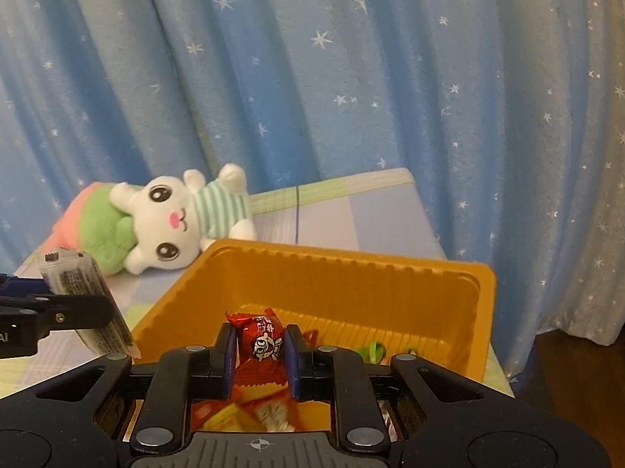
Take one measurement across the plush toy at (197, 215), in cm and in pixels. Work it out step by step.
Real span: about 15.6 cm
Edges: (134, 228), (249, 206)
Span in the image = sqrt((249 - 134)^2 + (228 - 206)^2) = 117 px
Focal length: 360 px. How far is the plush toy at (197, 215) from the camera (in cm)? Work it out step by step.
Distance from the camera = focal length * real span / span in the image = 360 * 15.6 / 117 = 48.0 cm
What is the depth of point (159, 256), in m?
0.455
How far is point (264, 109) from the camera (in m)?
0.623
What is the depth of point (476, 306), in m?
0.212
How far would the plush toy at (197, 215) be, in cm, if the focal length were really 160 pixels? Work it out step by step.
Distance from the camera = focal length * real span / span in the image = 160 * 15.6 / 117 = 21.3 cm
